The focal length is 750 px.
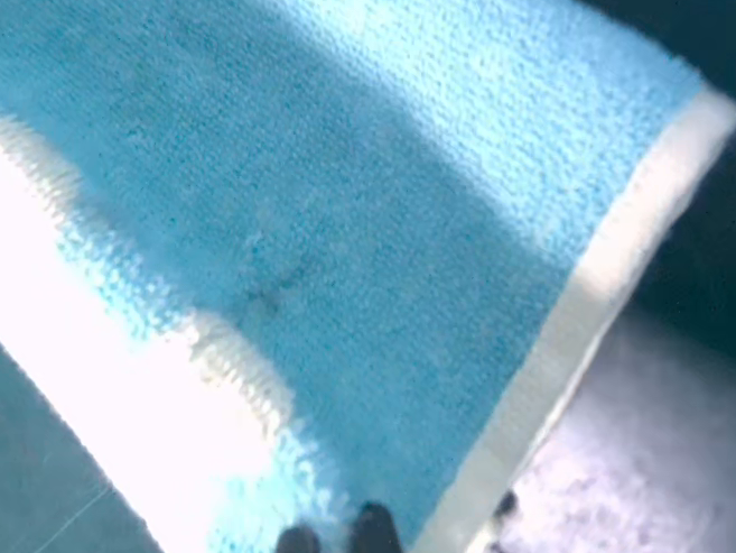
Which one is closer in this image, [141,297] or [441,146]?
[141,297]

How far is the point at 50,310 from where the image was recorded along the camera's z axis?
119 mm

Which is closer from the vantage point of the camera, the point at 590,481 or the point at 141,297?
the point at 141,297

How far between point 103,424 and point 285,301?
3.7 centimetres

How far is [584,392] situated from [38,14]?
0.446 feet

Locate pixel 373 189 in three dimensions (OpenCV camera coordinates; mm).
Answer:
(1, -16, 139)

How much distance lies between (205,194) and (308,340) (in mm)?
34

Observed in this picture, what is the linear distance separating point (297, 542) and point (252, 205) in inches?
2.59

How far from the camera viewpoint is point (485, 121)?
132 millimetres

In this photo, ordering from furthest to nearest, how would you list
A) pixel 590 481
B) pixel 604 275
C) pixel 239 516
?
pixel 590 481 → pixel 604 275 → pixel 239 516

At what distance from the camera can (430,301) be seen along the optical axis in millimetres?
134

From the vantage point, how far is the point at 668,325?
0.141m

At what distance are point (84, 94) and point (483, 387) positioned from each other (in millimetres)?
96

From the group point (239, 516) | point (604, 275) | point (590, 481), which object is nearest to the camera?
point (239, 516)

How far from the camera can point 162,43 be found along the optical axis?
0.496 ft

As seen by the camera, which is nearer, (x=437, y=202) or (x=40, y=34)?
(x=437, y=202)

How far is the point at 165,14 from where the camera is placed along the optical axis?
15.2 centimetres

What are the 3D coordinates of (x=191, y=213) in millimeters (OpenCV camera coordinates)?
(-35, -12, 144)

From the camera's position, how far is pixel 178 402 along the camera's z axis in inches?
4.24

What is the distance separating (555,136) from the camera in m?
0.128

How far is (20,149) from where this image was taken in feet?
0.413

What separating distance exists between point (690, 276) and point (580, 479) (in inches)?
1.64

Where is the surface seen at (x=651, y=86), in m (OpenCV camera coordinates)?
(0.046, -0.030, 0.126)
